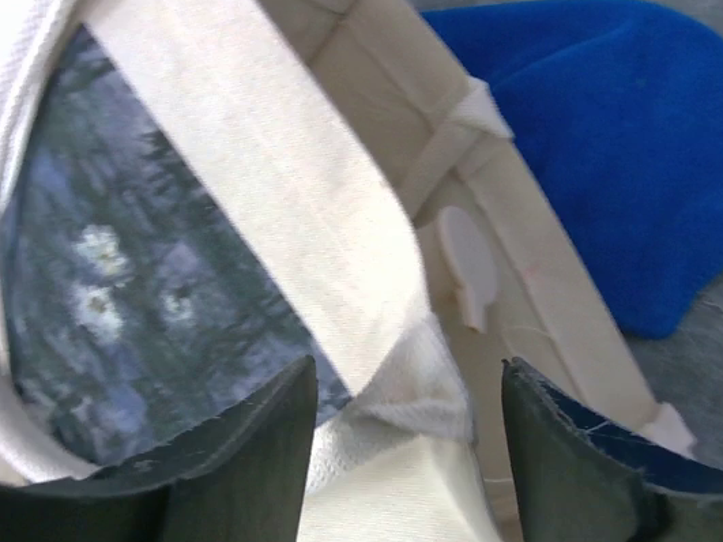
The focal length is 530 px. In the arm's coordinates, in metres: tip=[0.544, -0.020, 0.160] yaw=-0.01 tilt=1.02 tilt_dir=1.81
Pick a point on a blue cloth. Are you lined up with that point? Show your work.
Blue cloth: at (618, 149)
Where the gripper would land if lowered vertically: (407, 373)
Offset right in the image: about 0.058 m
Offset up in the image: about 0.107 m
Image right, in the arm's axes = (cos(yaw), sin(yaw)) = (cos(-0.01), sin(-0.01)) = (1.000, -0.010)
Image up, in the arm's axes = (-sin(yaw), cos(yaw)) = (0.010, 1.000)
Move = offset right * image right + offset up * image up = 0.058 * (1.000, -0.010) + 0.107 * (0.010, 1.000) = (0.059, 0.106) m
New position = tip + move = (0.544, -0.020) + (0.059, 0.106) = (0.603, 0.086) m
Distance to move = sqrt(0.059^2 + 0.106^2) = 0.121 m
Lined up (within 0.02 m)? 0.121 >= 0.02, so no
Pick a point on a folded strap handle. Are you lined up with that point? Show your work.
Folded strap handle: at (305, 189)
Where the gripper would land if lowered vertically: (407, 373)
Offset right in the image: about -0.029 m
Offset up in the image: about 0.053 m
Image right, in the arm's axes = (cos(yaw), sin(yaw)) = (cos(-0.01), sin(-0.01)) = (1.000, -0.010)
Image up, in the arm's axes = (-sin(yaw), cos(yaw)) = (0.010, 1.000)
Move = offset right * image right + offset up * image up = -0.029 * (1.000, -0.010) + 0.053 * (0.010, 1.000) = (-0.028, 0.053) m
New position = tip + move = (0.544, -0.020) + (-0.028, 0.053) = (0.516, 0.033) m
Distance to move = sqrt((-0.028)^2 + 0.053^2) = 0.060 m
Lined up (within 0.02 m)? 0.060 >= 0.02, so no
